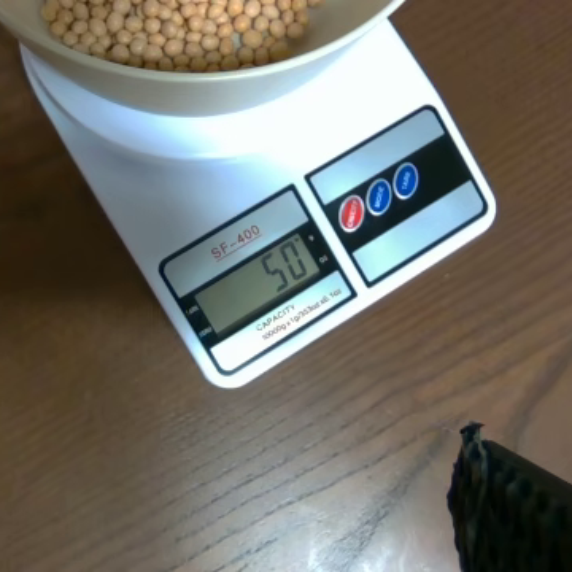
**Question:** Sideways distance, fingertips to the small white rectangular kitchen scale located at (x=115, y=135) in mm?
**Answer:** left by 39 mm

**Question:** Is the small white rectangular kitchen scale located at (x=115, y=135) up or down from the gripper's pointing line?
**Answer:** up

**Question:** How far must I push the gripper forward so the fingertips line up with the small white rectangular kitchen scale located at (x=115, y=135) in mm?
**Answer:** 136 mm

